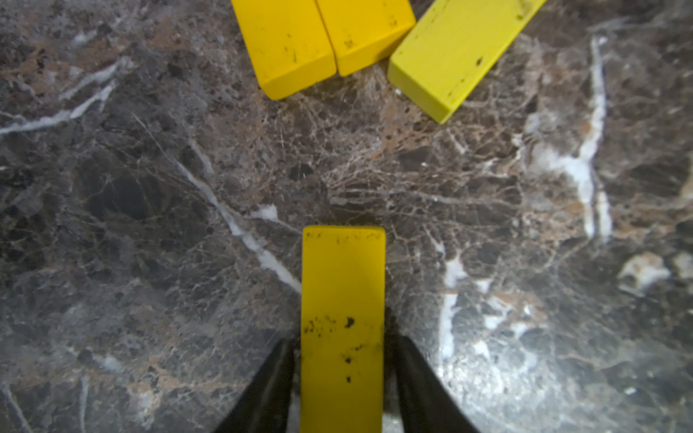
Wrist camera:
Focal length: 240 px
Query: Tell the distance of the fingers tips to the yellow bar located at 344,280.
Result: I'd put it at 2.9 cm.
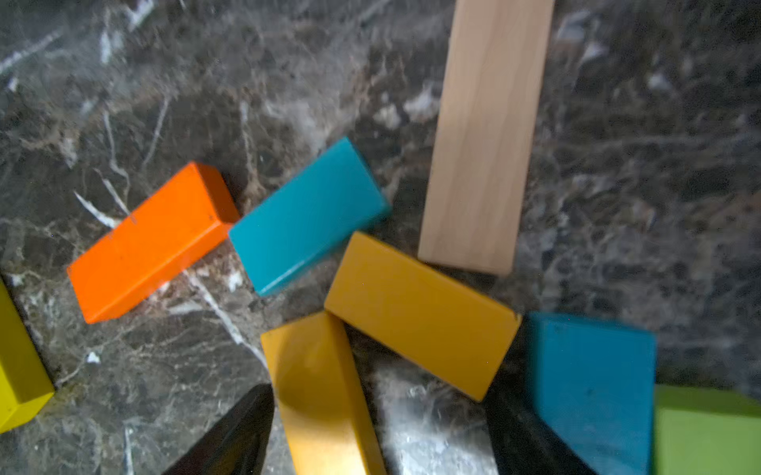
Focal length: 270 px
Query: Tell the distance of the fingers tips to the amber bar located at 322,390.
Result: I'd put it at 2.0 cm.
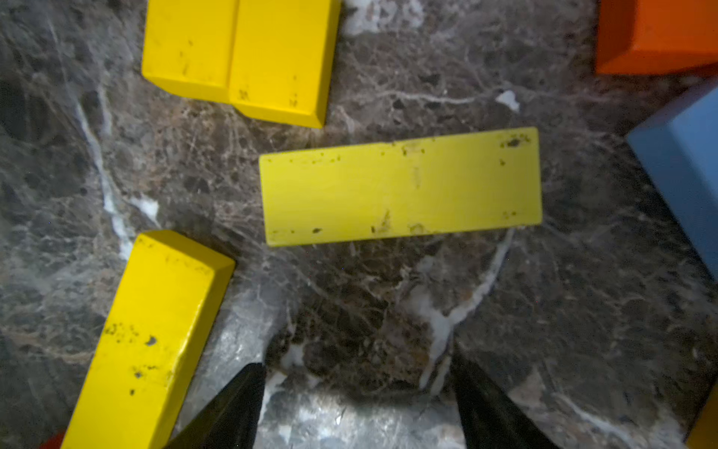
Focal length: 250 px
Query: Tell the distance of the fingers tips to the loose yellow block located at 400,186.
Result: I'd put it at 6.7 cm.
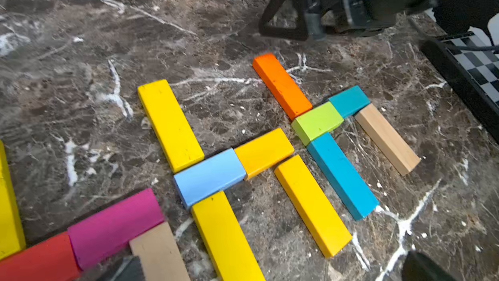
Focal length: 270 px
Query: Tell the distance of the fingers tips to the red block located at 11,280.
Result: I'd put it at 18.6 cm.
